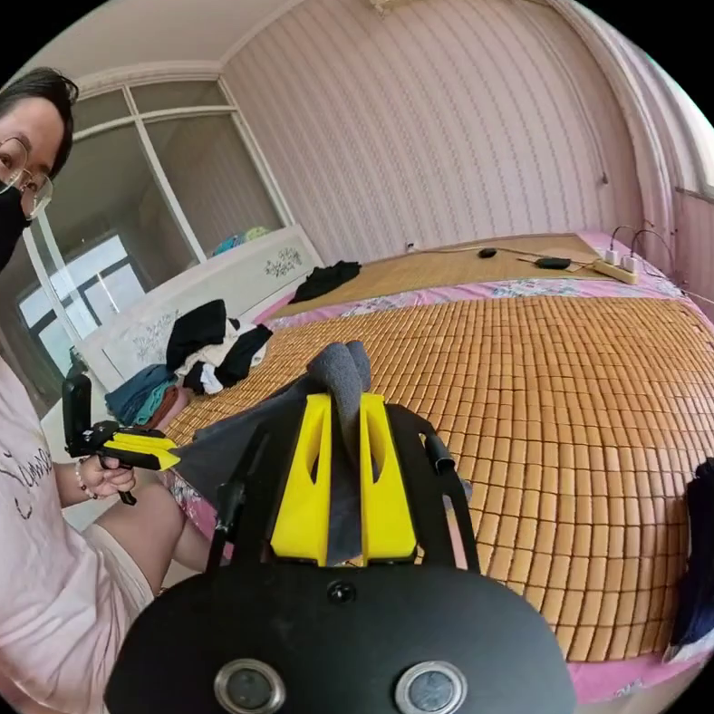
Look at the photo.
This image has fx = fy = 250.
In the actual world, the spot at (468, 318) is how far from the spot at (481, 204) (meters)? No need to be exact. Approximately 1.20 m.
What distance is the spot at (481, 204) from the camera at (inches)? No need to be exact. About 53 in from the camera.
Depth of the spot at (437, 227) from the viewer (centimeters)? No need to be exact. It's about 157 cm away.
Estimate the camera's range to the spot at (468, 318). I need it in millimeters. 654 mm.
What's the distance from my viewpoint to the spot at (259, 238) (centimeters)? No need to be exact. Looks like 167 cm.
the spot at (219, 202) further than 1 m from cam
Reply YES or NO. YES
